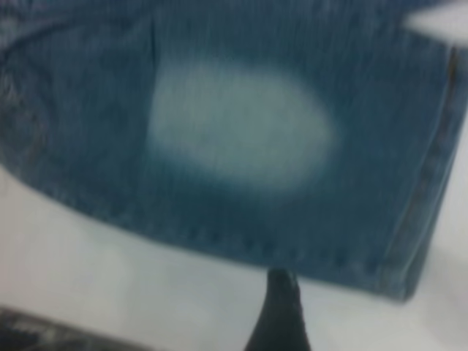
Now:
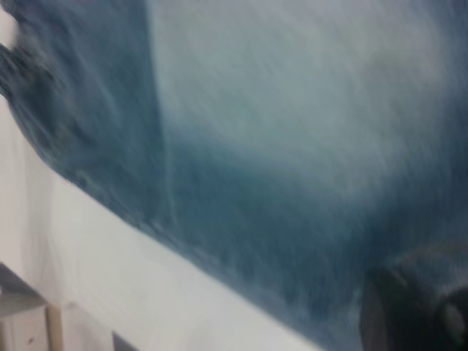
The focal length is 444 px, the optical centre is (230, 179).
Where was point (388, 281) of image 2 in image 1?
on the gripper
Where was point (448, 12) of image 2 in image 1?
[333, 106]
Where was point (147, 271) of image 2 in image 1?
[106, 265]
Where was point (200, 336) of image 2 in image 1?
[154, 306]
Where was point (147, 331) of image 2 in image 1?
[96, 317]
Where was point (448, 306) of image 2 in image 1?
on the gripper
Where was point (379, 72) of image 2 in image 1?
[301, 128]
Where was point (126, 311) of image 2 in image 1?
[73, 304]
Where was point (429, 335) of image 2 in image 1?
on the gripper
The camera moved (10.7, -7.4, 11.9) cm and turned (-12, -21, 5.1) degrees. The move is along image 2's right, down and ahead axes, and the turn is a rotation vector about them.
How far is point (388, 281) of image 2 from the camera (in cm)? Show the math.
In image 1: it moves with the camera, so can't triangulate
Depth by eye ≈ 11.4 cm
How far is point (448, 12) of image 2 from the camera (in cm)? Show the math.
In image 1: (333, 106)
Lens distortion: small
With the camera's turn undone = (333, 106) rotated by (12, 21, -5.1) degrees = (532, -39)
Parallax in x = 532 − 448 = 84 px
Pixels from centre = 532 − 230 = 302 px
Depth = (focal length × move right − pixels from centre × move ahead) / parallax = (444 × 10.7 − 302 × 11.9) / 84 = (4750.8 − 3593.8) / 84 = 1157 / 84 = 13.8 cm
